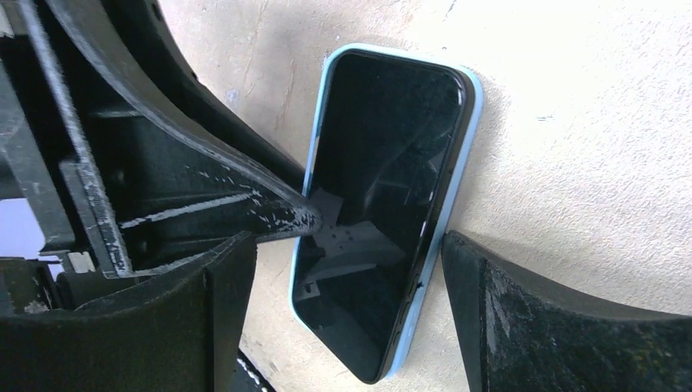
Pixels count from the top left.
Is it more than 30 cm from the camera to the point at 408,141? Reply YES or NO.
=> NO
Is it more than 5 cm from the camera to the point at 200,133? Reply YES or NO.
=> YES
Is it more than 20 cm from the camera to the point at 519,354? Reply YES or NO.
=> NO
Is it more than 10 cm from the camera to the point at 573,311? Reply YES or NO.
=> NO
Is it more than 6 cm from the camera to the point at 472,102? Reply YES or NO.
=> YES
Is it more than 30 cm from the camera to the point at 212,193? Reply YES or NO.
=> NO
